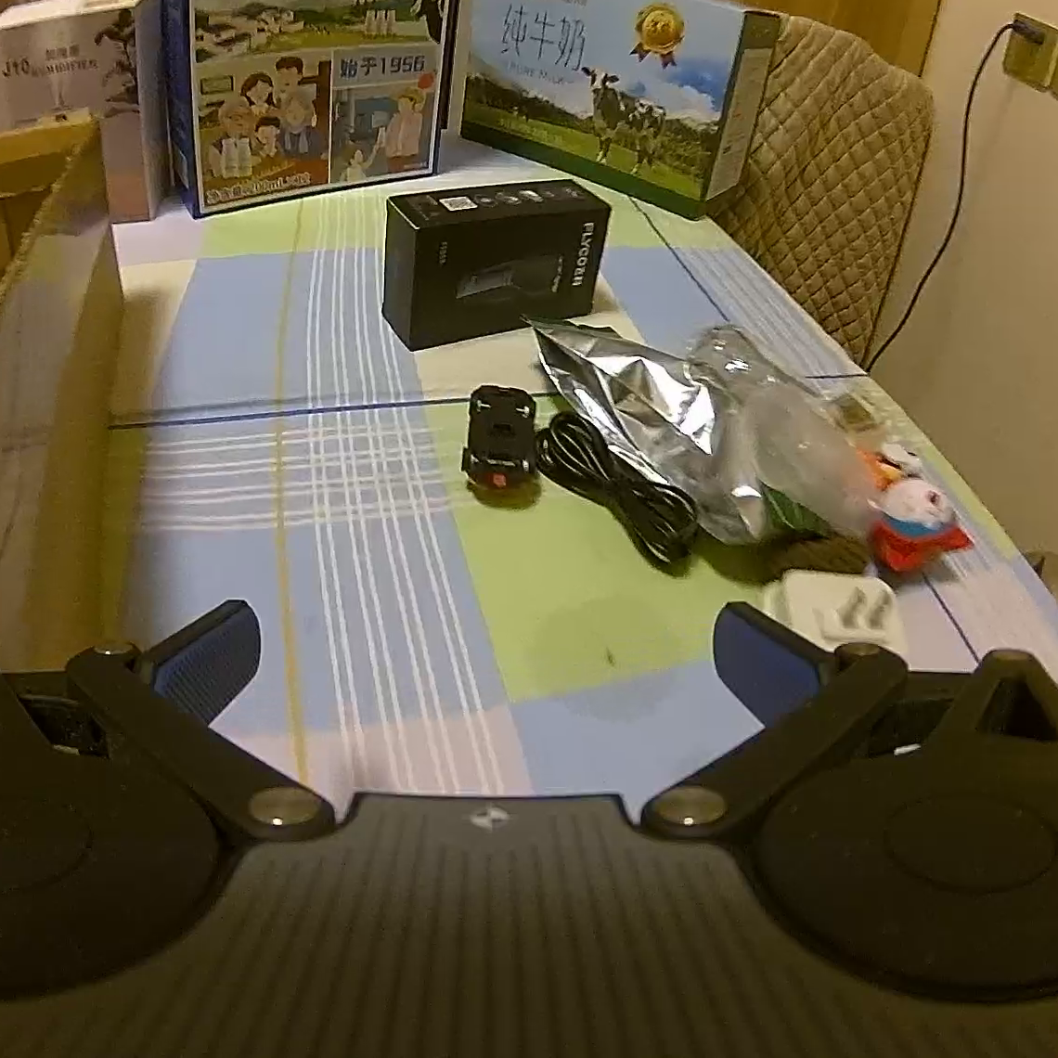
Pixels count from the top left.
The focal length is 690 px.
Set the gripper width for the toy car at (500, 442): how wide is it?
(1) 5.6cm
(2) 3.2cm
(2)

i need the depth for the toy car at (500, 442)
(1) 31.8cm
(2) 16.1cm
(1)

